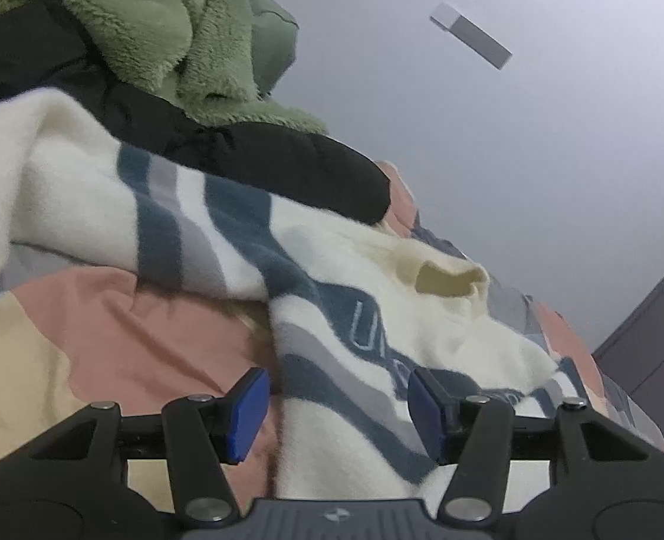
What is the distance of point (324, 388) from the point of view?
0.872 ft

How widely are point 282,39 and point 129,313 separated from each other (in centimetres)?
55.6

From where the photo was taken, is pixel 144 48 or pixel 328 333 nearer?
pixel 328 333

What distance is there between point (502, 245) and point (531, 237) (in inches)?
5.70

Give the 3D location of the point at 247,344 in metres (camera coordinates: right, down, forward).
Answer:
(-0.065, 0.058, 0.334)

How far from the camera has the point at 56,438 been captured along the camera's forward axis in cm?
7.5

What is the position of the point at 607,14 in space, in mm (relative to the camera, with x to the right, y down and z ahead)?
(1186, -1121, 1398)

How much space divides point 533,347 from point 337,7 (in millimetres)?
1625

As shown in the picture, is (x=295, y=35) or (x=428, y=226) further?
(x=428, y=226)

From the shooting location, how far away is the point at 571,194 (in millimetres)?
1739

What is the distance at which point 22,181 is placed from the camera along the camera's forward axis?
24.9 centimetres

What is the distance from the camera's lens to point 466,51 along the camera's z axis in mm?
1606

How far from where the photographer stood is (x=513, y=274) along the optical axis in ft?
6.343

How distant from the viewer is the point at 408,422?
0.321m

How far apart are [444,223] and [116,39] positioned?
1693 millimetres

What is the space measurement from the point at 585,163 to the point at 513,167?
0.345m

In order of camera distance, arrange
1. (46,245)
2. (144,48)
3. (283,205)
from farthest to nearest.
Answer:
1. (283,205)
2. (144,48)
3. (46,245)

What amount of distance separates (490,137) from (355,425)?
1.735m

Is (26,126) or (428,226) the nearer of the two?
(26,126)

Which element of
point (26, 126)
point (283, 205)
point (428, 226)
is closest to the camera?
point (26, 126)

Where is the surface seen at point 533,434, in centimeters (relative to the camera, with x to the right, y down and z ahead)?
(4.8, 3.9, 9.2)

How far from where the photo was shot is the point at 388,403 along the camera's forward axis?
312mm

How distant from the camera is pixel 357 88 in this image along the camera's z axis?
1.749 metres
